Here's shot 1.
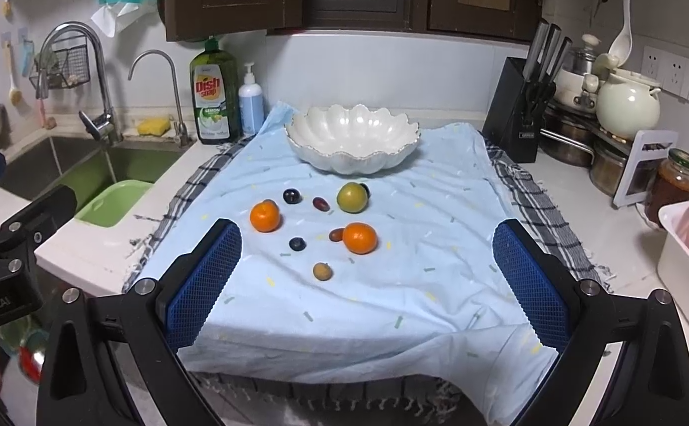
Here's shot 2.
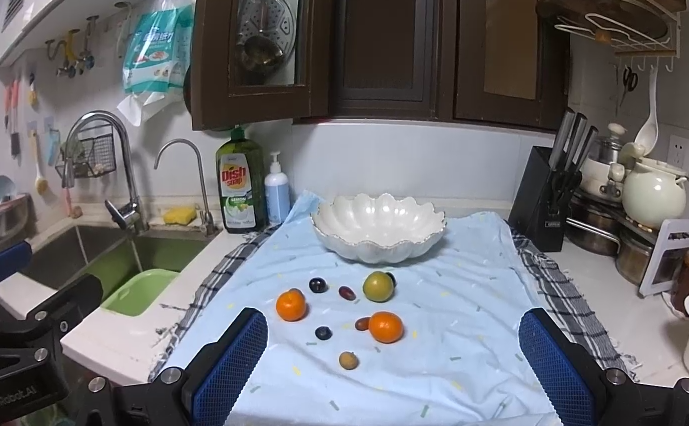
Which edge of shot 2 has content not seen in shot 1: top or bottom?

top

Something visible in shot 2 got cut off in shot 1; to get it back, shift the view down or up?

up

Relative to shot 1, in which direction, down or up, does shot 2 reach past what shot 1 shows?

up

